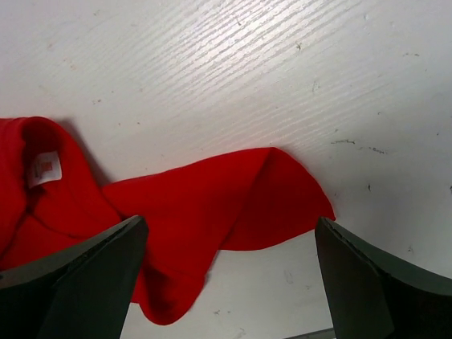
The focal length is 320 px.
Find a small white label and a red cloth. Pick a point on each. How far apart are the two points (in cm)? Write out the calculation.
Small white label: pixel (45, 169), depth ≈ 25.8 cm
Red cloth: pixel (250, 199), depth ≈ 22.6 cm
Gap across the image ≈ 17.1 cm
Depth gap = 25.8 − 22.6 = 3.2 cm
Straight-line distance = √(gap across the image² + depth gap²) = √(17.1² + 3.2²) = 17.4 cm
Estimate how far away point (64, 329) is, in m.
0.082
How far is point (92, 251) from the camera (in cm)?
9.9
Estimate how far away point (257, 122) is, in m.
0.218
